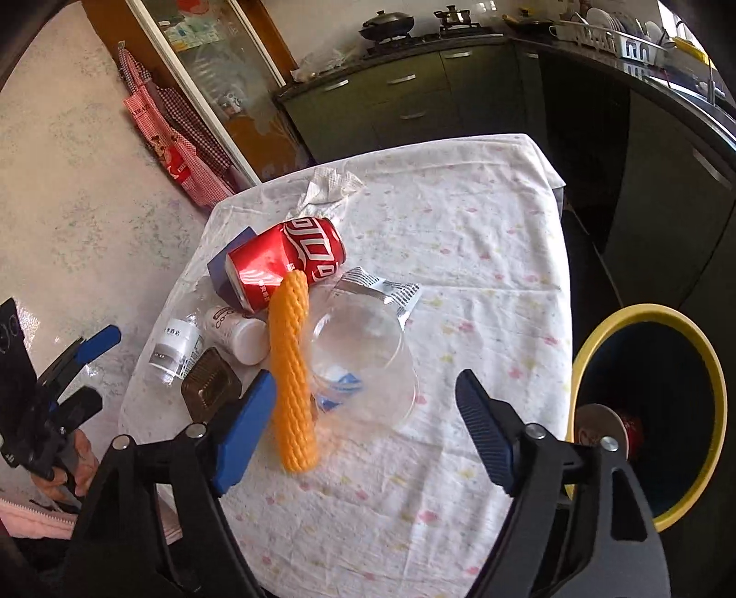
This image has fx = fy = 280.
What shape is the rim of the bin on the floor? Round
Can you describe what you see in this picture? A kitchen table with a white patterned cloth holds a red can, an orange bumpy sleeve, a clear plastic cup, bottles and other small items, with black gripper jaws in front and a yellow-rimmed bin to the right.
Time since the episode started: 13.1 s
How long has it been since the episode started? 13.1 seconds
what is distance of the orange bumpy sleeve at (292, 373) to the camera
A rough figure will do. Depth: 17 cm.
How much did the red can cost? I can't tell from the photo.
